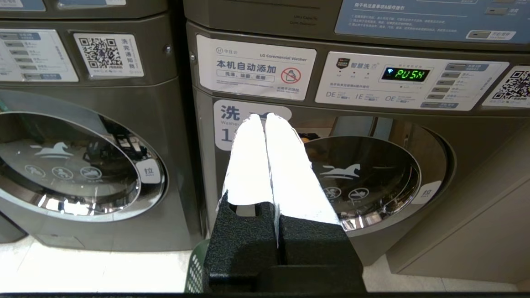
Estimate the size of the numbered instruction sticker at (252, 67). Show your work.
Real size ≈ 18.8 cm
Endpoints: (199, 61), (309, 75)
Apparent size = sqrt((309 - 199)^2 + (75 - 61)^2) = 111 px
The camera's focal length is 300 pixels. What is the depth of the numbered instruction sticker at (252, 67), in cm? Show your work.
Depth = focal length * real size / apparent size = 300 * 18.8 / 111 = 50.8 cm
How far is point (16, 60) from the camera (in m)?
0.51
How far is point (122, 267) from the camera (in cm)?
117.3
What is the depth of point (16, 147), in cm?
73.0
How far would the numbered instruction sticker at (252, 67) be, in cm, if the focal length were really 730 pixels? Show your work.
Depth = focal length * real size / apparent size = 730 * 18.8 / 111 = 123.6 cm
